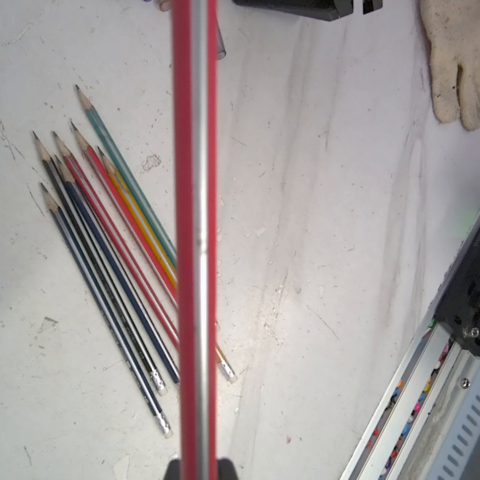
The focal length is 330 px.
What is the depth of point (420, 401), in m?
0.333
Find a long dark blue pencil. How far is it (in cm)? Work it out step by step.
Pixel: (71, 239)
Edge pixels: (44, 186), (171, 436)
Size in pixels = sqrt((171 - 44)^2 + (436 - 186)^2) = 280 px
Real size ≈ 18.5 cm
Distance from the camera = focal length * real size / size in pixels = 330 * 18.5 / 280 = 21.8 cm
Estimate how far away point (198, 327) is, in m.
0.054
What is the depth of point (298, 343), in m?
0.284
